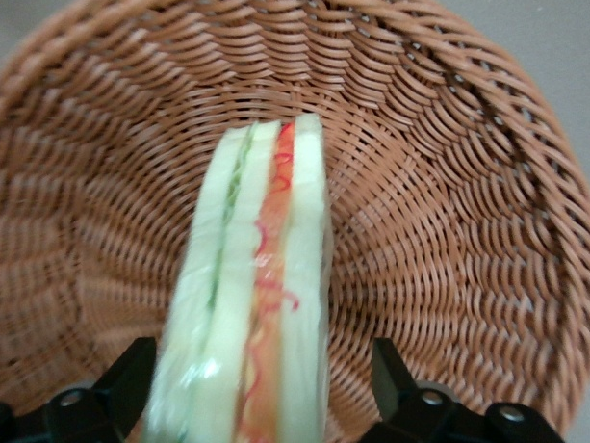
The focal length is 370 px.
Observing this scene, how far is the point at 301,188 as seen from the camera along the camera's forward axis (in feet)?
0.455

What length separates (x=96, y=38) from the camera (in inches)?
5.83

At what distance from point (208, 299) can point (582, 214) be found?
0.145m

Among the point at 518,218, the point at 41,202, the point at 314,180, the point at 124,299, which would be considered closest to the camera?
the point at 314,180

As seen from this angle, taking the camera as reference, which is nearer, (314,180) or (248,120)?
(314,180)

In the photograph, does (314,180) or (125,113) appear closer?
(314,180)

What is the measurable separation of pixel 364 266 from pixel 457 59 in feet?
0.345

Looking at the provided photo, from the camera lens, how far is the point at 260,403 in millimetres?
106

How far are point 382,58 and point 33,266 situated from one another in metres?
0.197

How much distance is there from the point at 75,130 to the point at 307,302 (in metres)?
0.139

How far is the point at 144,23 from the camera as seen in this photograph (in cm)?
14.8

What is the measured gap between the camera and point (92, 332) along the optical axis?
8.25 inches

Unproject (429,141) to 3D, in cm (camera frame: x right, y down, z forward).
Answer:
(6.3, -3.8, 17.4)

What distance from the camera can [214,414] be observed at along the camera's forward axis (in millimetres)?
105

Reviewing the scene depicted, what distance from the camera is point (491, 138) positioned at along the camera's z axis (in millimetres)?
153

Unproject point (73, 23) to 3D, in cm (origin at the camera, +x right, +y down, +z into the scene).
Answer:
(-8.5, -7.6, 14.3)

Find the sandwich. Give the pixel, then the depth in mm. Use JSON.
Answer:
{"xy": [259, 278], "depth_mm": 121}

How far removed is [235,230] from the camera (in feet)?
0.429
